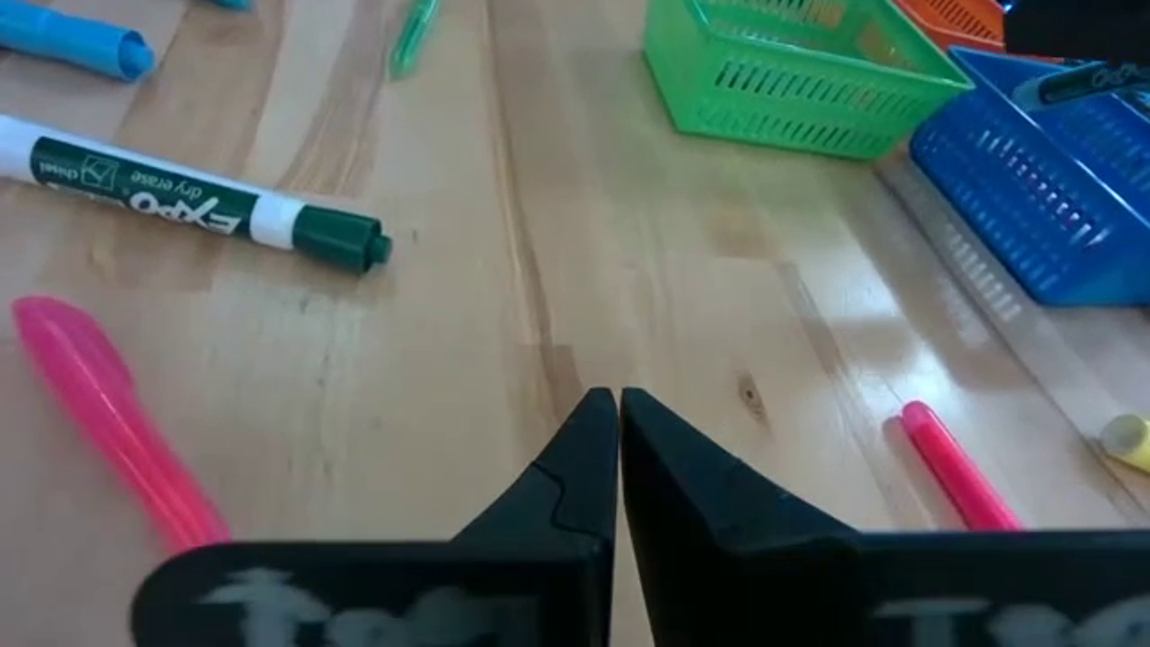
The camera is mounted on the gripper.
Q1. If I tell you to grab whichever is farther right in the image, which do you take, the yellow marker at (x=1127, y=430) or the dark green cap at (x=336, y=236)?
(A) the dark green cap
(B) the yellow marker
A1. B

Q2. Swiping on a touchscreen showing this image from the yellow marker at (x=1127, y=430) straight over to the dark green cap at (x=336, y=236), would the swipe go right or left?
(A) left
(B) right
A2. A

